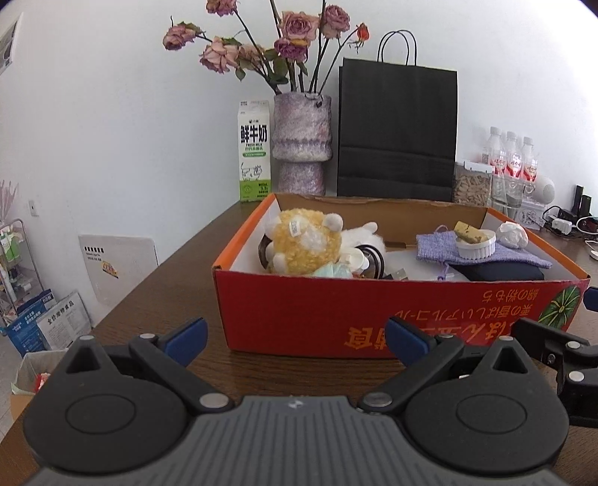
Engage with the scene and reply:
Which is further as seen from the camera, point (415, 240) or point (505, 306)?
point (415, 240)

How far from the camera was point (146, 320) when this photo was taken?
232 mm

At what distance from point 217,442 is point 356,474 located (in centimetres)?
2.7

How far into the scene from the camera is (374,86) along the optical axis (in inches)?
19.60

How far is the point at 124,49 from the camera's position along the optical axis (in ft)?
1.928

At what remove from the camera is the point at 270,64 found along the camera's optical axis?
51.3cm

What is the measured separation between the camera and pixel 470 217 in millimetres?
361

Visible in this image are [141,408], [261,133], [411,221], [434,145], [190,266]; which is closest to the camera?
[141,408]

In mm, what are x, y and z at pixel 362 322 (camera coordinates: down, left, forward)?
(47, -43, 175)

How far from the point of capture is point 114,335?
8.12 inches

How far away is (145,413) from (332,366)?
159 mm

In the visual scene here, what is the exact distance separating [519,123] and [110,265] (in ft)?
4.773

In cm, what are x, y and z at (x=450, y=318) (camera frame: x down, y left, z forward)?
(4.8, -10.6, 16.9)

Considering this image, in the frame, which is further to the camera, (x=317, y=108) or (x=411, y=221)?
(x=317, y=108)

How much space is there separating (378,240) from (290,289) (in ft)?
0.468

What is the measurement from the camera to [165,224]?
2.657 feet

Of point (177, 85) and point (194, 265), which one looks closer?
point (194, 265)

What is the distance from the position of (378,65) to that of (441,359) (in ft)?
1.973

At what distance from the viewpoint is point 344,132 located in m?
0.537

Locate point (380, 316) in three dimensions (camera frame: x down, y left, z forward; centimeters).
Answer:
(4.3, -5.4, 17.1)

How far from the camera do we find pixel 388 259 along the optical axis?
26.1 centimetres

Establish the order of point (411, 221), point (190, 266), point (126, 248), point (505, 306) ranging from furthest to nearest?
point (126, 248)
point (411, 221)
point (190, 266)
point (505, 306)

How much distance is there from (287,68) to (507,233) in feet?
1.682
